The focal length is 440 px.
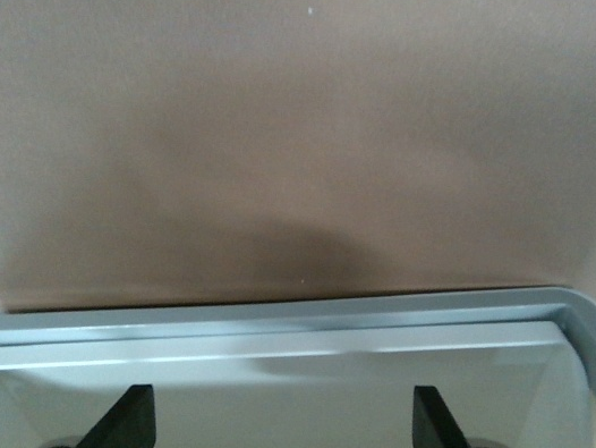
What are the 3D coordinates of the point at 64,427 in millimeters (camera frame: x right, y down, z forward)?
(-115, 99, 213)

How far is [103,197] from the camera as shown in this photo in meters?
0.174

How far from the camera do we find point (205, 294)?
0.199m

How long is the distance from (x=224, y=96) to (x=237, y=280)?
80 millimetres

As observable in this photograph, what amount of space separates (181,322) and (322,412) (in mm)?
81

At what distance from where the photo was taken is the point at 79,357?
18.5 cm

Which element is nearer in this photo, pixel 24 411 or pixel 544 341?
pixel 544 341

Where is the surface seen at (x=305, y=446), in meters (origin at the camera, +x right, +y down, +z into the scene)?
(0.004, 0.118, 0.226)

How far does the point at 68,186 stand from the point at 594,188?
0.661 ft

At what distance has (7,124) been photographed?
159mm

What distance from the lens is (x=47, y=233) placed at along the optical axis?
7.24 inches

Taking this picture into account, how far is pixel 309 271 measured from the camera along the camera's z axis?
0.623ft

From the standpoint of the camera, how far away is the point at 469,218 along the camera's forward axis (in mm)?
173

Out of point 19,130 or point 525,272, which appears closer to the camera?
point 19,130

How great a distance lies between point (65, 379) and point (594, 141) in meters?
0.231

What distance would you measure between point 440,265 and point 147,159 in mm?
125

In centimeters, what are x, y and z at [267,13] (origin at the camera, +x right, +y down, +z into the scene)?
(-0.9, -6.4, 13.7)

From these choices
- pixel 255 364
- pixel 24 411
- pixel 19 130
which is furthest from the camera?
pixel 24 411

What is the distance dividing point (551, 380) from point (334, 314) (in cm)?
9.9

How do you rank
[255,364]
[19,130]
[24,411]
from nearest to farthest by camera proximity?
[19,130]
[255,364]
[24,411]

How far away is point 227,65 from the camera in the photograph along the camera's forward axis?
0.477 ft

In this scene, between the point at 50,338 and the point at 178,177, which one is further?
the point at 50,338

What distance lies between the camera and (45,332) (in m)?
0.192
